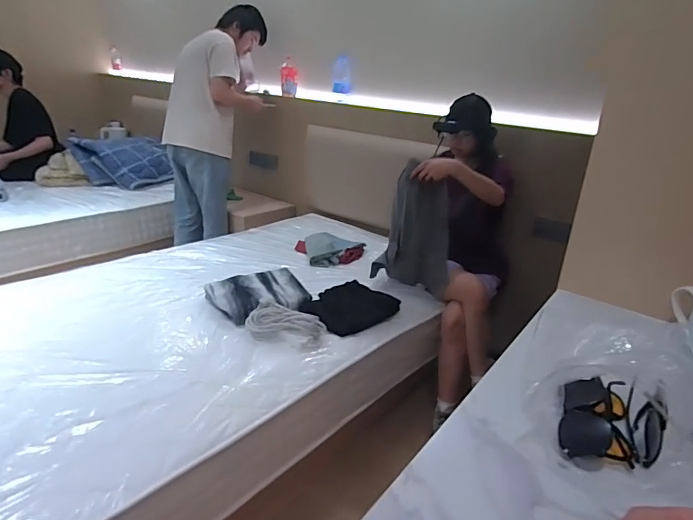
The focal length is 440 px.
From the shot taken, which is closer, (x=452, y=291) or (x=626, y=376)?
(x=626, y=376)

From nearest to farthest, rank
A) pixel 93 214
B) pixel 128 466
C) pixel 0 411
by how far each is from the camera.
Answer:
pixel 128 466 → pixel 0 411 → pixel 93 214

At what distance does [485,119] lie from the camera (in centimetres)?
167.9

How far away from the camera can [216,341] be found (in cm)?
139.6

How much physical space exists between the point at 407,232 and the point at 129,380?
0.979 meters

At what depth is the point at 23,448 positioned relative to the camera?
100.2cm

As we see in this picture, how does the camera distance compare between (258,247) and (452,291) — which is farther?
(258,247)

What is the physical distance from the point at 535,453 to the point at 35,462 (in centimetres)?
100.4

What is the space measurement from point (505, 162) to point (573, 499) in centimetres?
165.1

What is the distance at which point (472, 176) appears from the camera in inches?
57.96

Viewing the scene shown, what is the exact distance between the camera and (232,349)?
135.2cm

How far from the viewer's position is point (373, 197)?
2635 mm

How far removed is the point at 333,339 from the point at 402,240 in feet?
1.563

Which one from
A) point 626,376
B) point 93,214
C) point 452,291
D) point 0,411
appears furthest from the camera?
point 93,214

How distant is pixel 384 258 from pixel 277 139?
147.9 centimetres

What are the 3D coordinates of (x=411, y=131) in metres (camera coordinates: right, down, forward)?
(0.341, -0.664, 2.234)

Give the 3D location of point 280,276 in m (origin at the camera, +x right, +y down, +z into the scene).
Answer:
(-0.241, 0.062, 1.662)

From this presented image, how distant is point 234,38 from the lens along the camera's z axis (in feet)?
8.115

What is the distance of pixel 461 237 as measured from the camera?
2.038 metres

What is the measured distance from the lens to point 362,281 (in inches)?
72.04

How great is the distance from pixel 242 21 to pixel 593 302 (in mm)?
2525

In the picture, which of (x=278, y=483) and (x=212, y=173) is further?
(x=212, y=173)

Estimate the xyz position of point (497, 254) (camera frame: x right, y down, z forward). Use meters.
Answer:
(0.719, -0.029, 2.016)
